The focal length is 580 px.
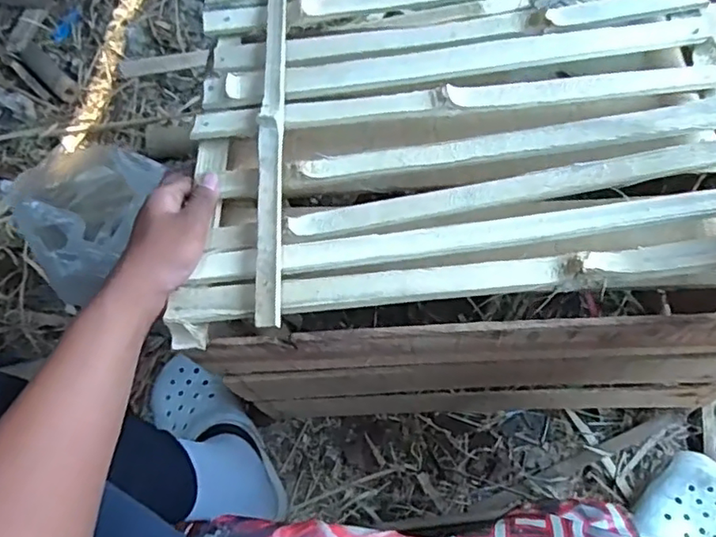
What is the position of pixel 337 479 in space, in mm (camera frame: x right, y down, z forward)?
(-26, 286, 796)

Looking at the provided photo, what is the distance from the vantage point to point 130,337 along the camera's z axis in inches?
18.05

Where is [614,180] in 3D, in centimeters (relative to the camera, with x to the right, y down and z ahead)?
(21.6, -7.4, 47.5)

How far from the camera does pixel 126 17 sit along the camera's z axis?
108.8 cm

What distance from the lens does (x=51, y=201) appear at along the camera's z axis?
79.9cm

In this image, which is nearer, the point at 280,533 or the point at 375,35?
the point at 280,533

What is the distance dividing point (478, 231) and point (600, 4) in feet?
0.95

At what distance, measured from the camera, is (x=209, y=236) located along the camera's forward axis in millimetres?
513

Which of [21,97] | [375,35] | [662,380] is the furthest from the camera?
[21,97]

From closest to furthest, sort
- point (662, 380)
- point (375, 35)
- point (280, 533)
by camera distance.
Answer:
1. point (280, 533)
2. point (375, 35)
3. point (662, 380)

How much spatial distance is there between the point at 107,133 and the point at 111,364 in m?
0.67

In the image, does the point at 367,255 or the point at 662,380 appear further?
the point at 662,380

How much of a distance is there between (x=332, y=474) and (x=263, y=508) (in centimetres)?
10.1

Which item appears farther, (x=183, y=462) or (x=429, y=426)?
(x=429, y=426)

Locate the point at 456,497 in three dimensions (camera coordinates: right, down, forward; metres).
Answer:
(0.133, 0.307, 0.775)

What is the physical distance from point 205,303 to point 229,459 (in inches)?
13.22

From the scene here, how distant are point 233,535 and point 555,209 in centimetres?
41.2

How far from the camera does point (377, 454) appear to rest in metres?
0.80

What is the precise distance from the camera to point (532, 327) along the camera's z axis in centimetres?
49.8

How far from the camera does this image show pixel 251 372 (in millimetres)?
613

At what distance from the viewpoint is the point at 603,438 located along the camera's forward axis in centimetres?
78.3

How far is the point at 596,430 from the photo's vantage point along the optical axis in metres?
0.79

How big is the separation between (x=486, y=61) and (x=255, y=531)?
49.9cm
